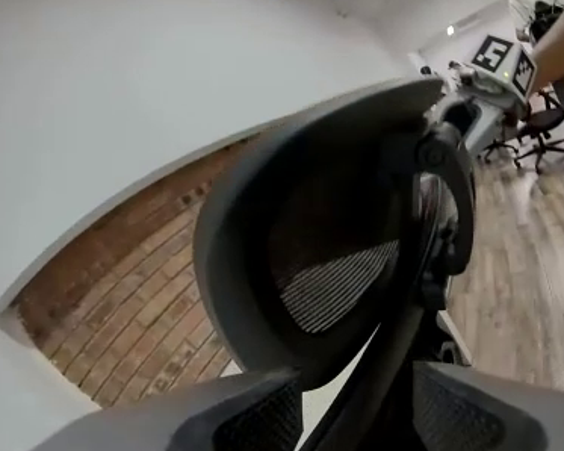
Q1. I need the actual distance from the spot at column 170, row 311 to the spot at column 180, row 244, not the on-screen one. Use inches. Digits only.
A1. 10.0

Q2. I need the actual distance from the spot at column 471, row 289 to the spot at column 522, row 324, not the on-screen one. Use inches. Digits only.
A2. 17.4

Q3. I need the actual distance from the spot at column 522, row 312 to the spot at column 475, row 143, not the on-screen one. Use inches. Digits only.
A3. 46.2

Q4. Depth to the spot at column 522, row 312, please. Use inches. Digits only.
A4. 26.4

Q5. Distance of the spot at column 174, row 206 from the lens (inches)? Digits only.
A5. 38.2

